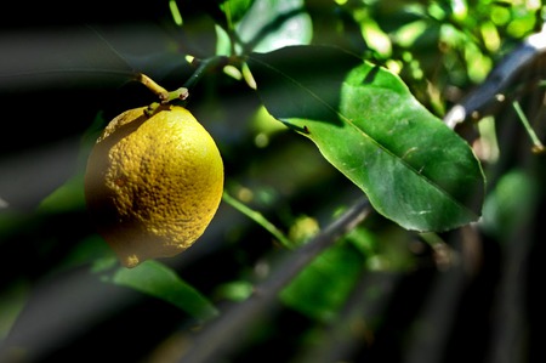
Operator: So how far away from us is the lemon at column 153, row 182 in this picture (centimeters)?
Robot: 48.7 cm
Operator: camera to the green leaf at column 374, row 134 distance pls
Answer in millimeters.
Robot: 532 mm
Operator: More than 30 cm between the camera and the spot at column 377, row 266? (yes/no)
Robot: Yes
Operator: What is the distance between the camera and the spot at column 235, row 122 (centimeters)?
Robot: 68.2 cm
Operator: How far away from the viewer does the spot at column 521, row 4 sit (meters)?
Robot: 0.713 m
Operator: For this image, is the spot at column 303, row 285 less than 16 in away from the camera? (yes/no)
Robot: No
